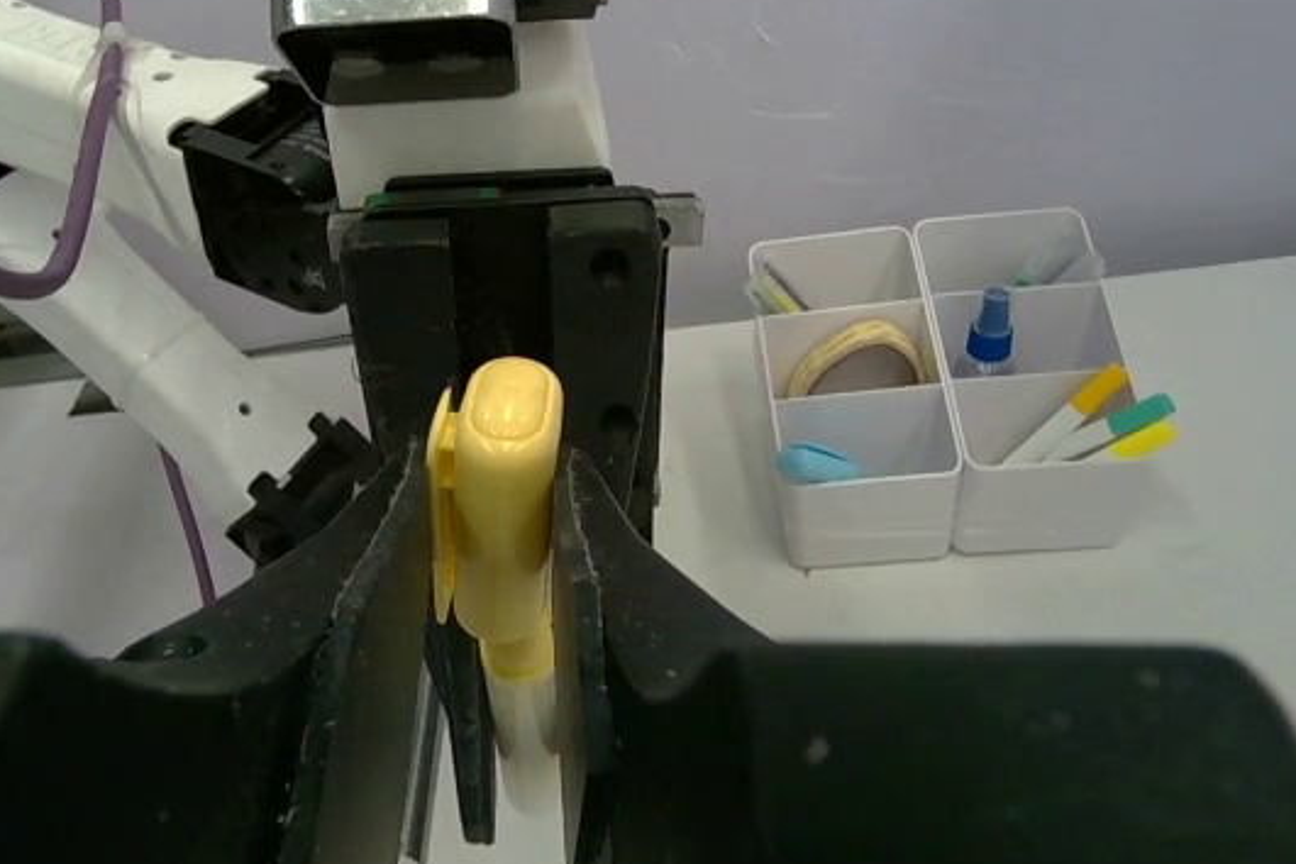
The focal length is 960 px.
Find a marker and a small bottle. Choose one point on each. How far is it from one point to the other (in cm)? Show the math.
Marker: at (1155, 408), depth ≈ 48.1 cm
Small bottle: at (987, 355), depth ≈ 52.2 cm
Gap in the image plane ≈ 7.3 cm
Depth gap = 52.2 - 48.1 = 4.1 cm
Straight-line distance = √(gap in the image plane² + depth gap²) = √(7.3² + 4.1²) = 8.4 cm
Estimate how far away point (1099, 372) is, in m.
0.51
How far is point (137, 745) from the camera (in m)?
0.04
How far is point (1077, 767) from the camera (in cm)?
3.1
